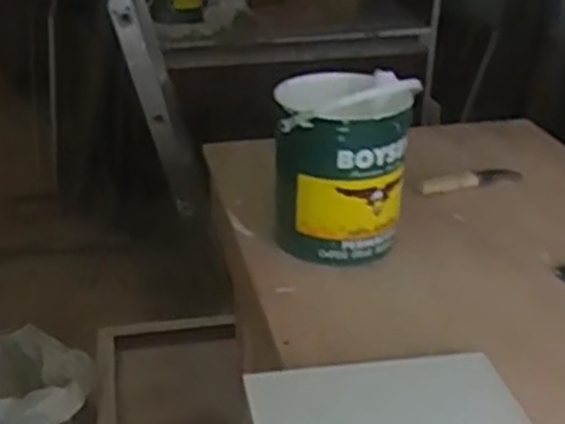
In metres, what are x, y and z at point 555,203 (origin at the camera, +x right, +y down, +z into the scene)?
(0.394, -0.012, 1.157)

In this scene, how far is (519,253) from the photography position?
103.4cm

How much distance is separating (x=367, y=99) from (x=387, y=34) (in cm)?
145.6

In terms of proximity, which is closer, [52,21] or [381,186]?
[381,186]

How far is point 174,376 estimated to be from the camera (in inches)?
64.17

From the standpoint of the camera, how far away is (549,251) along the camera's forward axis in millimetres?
1040

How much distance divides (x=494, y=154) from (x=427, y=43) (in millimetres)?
1158

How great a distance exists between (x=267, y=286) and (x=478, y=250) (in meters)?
0.290

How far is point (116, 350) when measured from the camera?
1609 millimetres

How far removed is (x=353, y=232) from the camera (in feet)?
3.182

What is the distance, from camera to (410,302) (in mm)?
943

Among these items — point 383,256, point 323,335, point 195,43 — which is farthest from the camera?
point 195,43

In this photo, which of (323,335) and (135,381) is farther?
(135,381)

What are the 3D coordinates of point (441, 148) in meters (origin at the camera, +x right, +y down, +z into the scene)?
(0.270, -0.108, 1.353)

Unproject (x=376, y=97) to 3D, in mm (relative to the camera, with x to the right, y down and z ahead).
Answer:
(112, -138, 952)

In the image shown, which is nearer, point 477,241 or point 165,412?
point 477,241

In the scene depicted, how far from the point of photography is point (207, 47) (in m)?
2.293

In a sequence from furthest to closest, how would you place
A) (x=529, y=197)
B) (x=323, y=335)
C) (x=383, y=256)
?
(x=529, y=197) > (x=383, y=256) > (x=323, y=335)

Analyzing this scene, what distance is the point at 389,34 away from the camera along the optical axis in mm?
2352

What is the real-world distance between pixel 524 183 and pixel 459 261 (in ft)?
0.881

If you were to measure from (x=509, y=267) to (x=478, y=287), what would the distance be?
63 millimetres

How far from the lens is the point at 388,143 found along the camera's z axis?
940 millimetres

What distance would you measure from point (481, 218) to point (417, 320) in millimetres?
251
